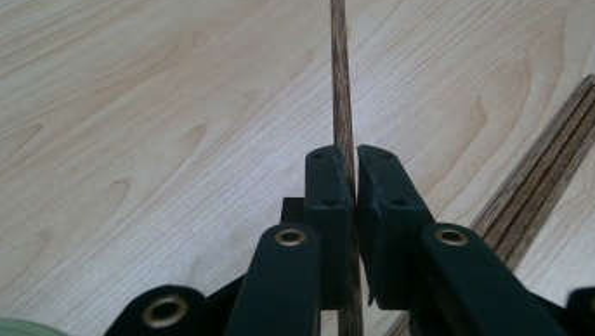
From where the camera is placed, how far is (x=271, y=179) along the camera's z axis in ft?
0.653

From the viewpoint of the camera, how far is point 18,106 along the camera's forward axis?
22.0cm

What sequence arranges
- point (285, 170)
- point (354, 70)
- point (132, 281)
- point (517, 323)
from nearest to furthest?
1. point (517, 323)
2. point (132, 281)
3. point (285, 170)
4. point (354, 70)

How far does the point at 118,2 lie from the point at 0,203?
0.149m

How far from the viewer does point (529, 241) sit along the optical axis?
0.180 m

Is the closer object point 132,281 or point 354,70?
point 132,281

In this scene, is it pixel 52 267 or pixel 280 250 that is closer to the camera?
pixel 280 250

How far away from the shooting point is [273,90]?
0.738 ft

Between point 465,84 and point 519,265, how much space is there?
11.1cm

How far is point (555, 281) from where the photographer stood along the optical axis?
174 mm

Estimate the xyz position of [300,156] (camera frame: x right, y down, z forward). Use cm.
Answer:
(0.2, -0.6, 20.5)

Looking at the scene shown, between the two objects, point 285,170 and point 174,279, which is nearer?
point 174,279

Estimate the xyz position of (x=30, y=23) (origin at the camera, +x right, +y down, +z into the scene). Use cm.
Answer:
(-17.6, -9.5, 24.9)

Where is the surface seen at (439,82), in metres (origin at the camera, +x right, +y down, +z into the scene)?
(0.088, -0.053, 0.228)

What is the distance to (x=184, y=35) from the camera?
0.245 metres

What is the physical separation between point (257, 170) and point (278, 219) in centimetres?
3.0

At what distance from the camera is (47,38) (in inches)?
9.59

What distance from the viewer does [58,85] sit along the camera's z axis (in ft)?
0.744

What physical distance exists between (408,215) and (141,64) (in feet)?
0.690

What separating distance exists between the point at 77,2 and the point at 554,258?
328 mm

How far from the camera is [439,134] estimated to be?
0.211m

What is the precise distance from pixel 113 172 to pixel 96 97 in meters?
0.053

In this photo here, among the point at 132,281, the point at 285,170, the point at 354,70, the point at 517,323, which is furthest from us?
the point at 354,70
